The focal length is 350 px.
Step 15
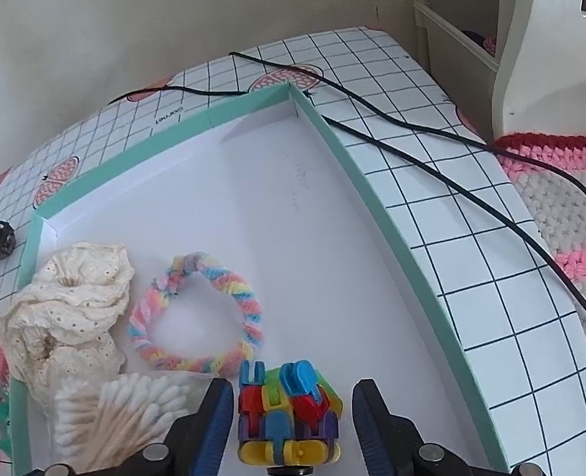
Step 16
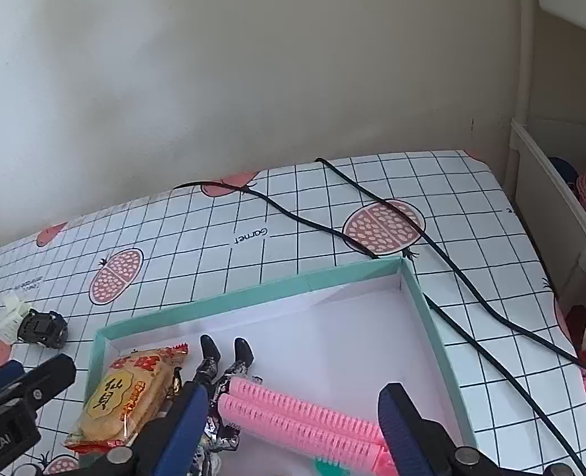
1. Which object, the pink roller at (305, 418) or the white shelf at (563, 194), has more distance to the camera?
The white shelf.
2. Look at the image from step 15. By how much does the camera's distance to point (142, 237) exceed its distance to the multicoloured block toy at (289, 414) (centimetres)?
11.4 centimetres.
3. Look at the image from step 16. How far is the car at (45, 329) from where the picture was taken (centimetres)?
24.9 centimetres.
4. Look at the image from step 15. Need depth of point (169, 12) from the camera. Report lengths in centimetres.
36.3 centimetres.
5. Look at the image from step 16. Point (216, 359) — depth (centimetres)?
20.9 centimetres.
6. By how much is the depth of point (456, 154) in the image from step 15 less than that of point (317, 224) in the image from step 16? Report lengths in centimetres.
8.8 centimetres.
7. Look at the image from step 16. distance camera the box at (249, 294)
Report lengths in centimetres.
22.4 centimetres.
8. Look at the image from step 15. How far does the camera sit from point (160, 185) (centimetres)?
24.3 centimetres.
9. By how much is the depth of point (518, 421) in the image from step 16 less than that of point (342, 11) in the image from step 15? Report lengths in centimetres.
24.7 centimetres.
